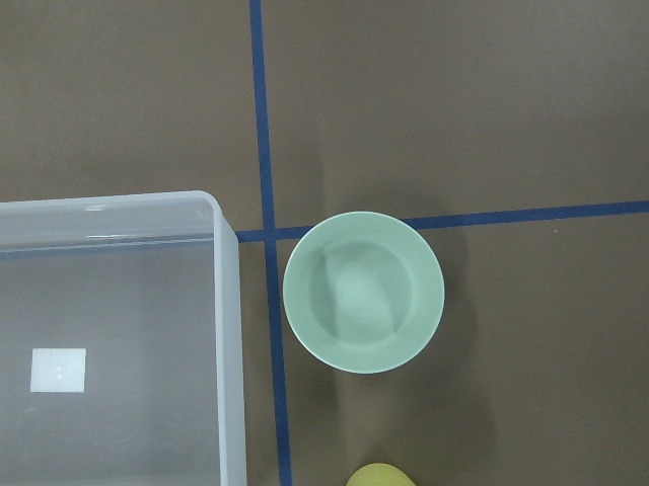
Given the surface at (130, 215) and the mint-green bowl seen at (364, 292), the farther one from the lens is the mint-green bowl seen at (364, 292).
The straight-line distance between the surface at (416, 469) and the mint-green bowl seen at (364, 292) is 0.146 m.
The estimated distance from the surface at (130, 215) to the surface at (95, 266) is 0.095 m.
The surface at (560, 420) and the surface at (4, 378) sit about 0.454 m from each other.
The surface at (220, 112) lies at a distance from the surface at (534, 212) of about 0.283 m.
The surface at (220, 112) sits 0.413 m from the camera.
In this image, the depth of the surface at (95, 266) is roughly 0.397 m.
